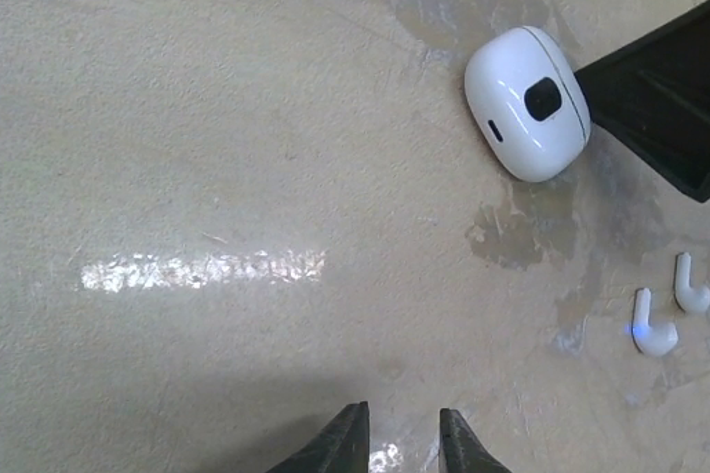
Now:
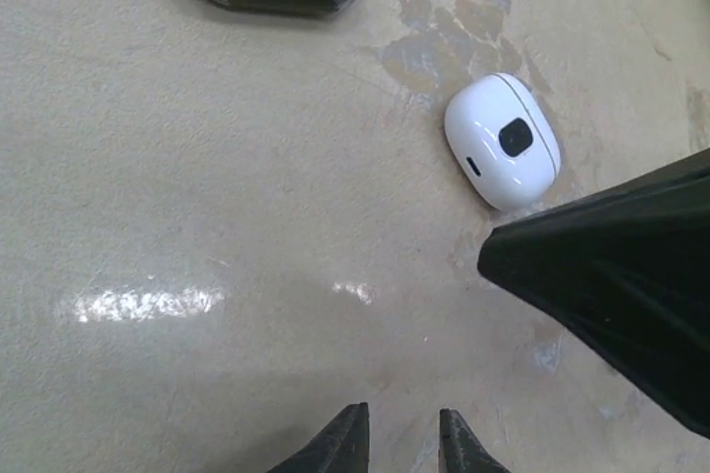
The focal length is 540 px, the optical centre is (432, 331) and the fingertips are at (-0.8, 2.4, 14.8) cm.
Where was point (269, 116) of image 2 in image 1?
[269, 73]
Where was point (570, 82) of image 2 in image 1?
[600, 36]
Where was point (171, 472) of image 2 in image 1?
[164, 471]
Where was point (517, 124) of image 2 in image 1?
[544, 83]
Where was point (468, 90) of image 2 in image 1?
[490, 45]
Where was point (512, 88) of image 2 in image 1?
[540, 44]
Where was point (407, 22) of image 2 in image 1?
out of view
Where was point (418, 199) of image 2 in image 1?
[434, 167]
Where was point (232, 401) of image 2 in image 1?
[230, 393]
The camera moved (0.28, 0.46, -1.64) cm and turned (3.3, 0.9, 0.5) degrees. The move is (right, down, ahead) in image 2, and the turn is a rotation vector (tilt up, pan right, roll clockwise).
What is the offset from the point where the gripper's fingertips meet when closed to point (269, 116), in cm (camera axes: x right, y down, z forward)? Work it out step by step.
Same point in image 1: (269, 73)
Lens distortion: small
Without the rotation = (269, 73) rotated by (-3.3, -0.9, -0.5) degrees = (262, 111)
Shift in x = 262 - 269 = -7 px, too small to triangulate
Depth: about 17.9 cm
Right of the camera = (x - centre x) * depth / focal length = (269 - 432) * 17.9 / 540 = -5.4 cm
Down from the camera = (y - centre y) * depth / focal length = (116 - 331) * 17.9 / 540 = -7.1 cm
From the fingertips = (right, down, depth) - fingertips = (-5.4, -7.1, 17.9) - (-0.8, 2.4, 14.8) = (-4.6, -9.5, 3.1) cm
Is that point where the fingertips would close? no
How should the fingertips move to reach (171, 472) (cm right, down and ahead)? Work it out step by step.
Same point in image 1: (164, 471)
Lens distortion: small
Without the rotation = (164, 471) rotated by (-3.3, -0.9, -0.5) degrees = (150, 508)
Shift in y = 508 - 472 = 36 px
Pixels from centre = 508 - 331 = 177 px
Depth = (focal length * move down - pixels from centre * move ahead) / shift = (540 * 0.46 - 177 * (-1.64)) / 36 = (248.4 - (-290.28)) / 36 = 538.68 / 36 = 15.0 cm
Right of the camera = (x - centre x) * depth / focal length = (171 - 432) * 15.0 / 540 = -7.2 cm
Down from the camera = (y - centre y) * depth / focal length = (472 - 331) * 15.0 / 540 = 3.9 cm
From the fingertips = (right, down, depth) - fingertips = (-7.2, 3.9, 15.0) - (-0.8, 2.4, 14.8) = (-6.4, 1.5, 0.2) cm
Is that point where the fingertips would close? no
